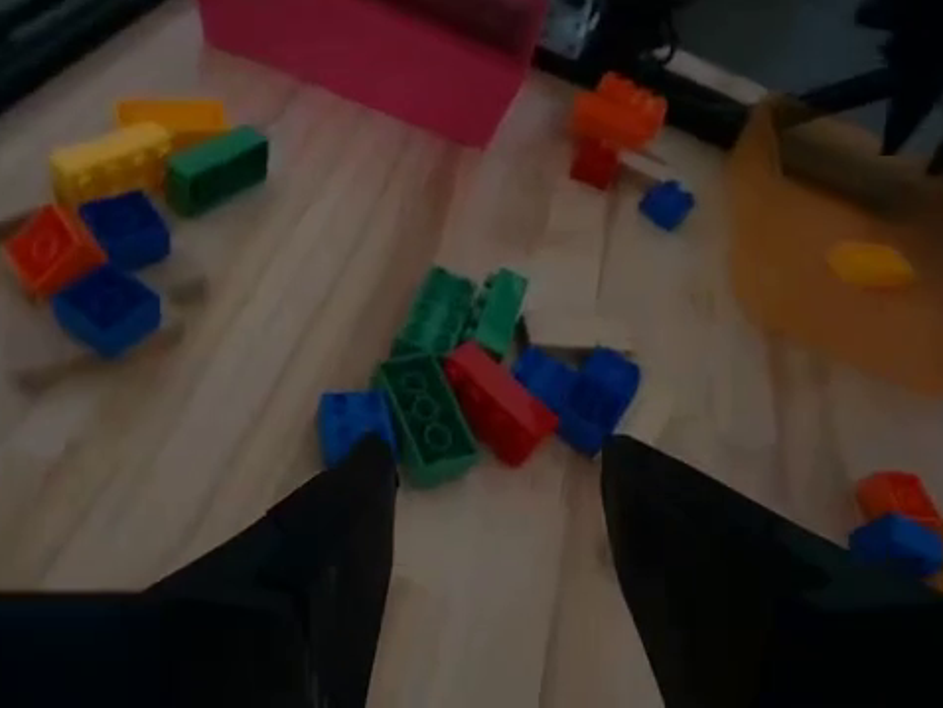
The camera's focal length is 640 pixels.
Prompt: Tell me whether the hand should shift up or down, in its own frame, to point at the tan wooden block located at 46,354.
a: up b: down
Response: b

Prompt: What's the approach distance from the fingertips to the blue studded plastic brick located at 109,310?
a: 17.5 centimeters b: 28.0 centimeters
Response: a

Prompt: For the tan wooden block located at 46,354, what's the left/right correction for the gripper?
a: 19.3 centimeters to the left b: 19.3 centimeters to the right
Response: a

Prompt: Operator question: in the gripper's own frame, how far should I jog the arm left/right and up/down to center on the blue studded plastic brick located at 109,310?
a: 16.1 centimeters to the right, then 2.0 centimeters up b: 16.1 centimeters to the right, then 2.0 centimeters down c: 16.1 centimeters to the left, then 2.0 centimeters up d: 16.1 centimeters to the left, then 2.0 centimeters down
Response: d

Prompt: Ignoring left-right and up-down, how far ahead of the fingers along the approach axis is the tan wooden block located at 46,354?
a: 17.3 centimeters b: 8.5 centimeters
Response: a

